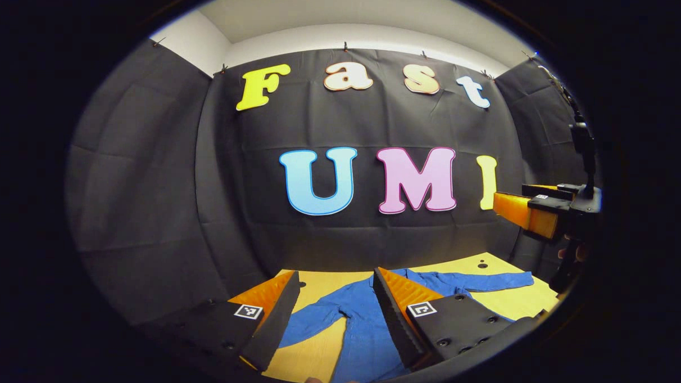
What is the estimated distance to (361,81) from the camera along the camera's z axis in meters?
0.684

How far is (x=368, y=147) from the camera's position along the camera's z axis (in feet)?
2.323

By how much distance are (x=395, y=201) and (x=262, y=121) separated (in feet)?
2.336

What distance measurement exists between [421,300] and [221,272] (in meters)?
0.924

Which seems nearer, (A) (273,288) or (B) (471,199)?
(A) (273,288)

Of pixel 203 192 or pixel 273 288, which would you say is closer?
pixel 273 288

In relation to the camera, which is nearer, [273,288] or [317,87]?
[273,288]

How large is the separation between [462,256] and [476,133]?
0.679 m

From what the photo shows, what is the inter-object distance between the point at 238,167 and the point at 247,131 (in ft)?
0.646

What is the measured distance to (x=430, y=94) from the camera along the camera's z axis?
2.232 feet

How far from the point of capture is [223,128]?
0.726 metres

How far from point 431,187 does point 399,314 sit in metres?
0.715

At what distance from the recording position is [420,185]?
0.687m

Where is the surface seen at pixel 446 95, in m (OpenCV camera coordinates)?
(0.546, -0.560, 0.674)

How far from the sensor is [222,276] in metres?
0.645

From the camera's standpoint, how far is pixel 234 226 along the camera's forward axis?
744 millimetres

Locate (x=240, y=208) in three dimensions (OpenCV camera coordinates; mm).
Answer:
(-472, 87, 750)

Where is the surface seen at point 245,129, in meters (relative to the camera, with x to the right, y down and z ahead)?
(-0.448, -0.341, 0.726)

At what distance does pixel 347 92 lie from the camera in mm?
699

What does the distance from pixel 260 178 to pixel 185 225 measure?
0.434 m

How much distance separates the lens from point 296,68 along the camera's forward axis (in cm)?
70.6
